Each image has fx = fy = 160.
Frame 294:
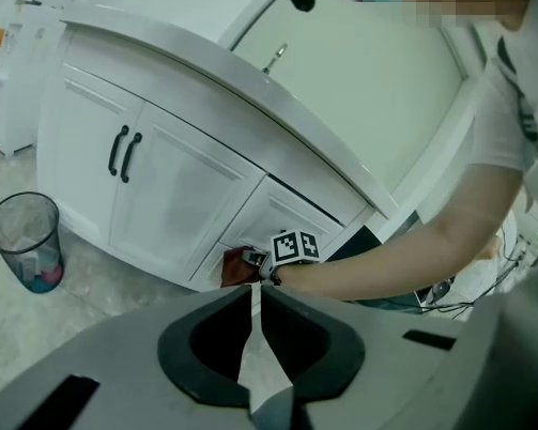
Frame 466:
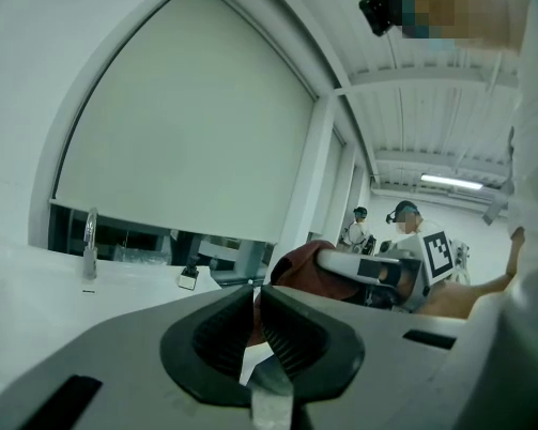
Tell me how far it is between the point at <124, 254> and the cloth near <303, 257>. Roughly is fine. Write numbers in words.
one hundred six centimetres
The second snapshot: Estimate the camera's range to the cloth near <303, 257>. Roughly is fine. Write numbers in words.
eighteen centimetres
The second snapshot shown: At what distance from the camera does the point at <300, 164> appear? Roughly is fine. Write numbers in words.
one hundred fifty-one centimetres
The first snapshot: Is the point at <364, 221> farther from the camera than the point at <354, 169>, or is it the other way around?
the point at <364, 221>
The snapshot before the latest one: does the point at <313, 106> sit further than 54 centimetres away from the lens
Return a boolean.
true
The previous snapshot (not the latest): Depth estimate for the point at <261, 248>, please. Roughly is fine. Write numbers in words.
forty-five centimetres
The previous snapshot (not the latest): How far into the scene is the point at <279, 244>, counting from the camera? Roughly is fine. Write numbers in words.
thirty-three centimetres
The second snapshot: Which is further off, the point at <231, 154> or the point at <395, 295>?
the point at <231, 154>
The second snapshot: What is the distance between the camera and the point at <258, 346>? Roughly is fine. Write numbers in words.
thirty-eight centimetres
